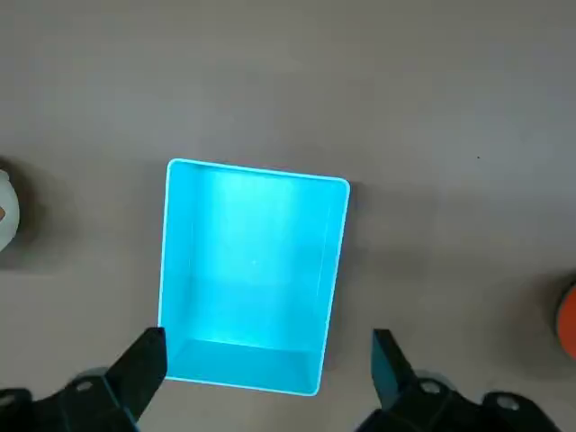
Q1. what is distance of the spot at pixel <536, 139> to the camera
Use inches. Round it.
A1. I'd estimate 21 inches.

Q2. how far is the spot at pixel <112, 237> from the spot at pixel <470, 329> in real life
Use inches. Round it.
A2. The distance is about 25 inches.

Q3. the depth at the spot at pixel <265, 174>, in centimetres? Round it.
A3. Approximately 55 centimetres.

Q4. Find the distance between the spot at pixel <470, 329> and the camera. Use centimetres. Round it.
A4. The camera is 59 centimetres from the spot at pixel <470, 329>.

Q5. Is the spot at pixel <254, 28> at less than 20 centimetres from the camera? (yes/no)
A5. No.

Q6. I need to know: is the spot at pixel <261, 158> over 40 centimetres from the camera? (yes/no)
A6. Yes.

